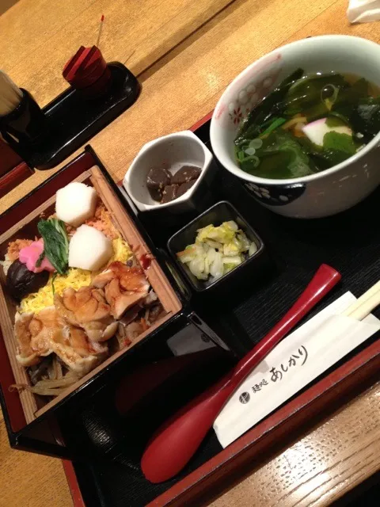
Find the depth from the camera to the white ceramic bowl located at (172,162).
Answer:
approximately 0.534 metres
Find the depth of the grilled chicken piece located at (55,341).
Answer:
approximately 0.439 metres
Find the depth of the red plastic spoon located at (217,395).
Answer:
approximately 0.449 metres
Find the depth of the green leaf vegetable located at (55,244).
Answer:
approximately 0.480 metres
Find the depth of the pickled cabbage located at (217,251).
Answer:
approximately 0.473 metres
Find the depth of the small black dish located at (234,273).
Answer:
approximately 0.458 metres
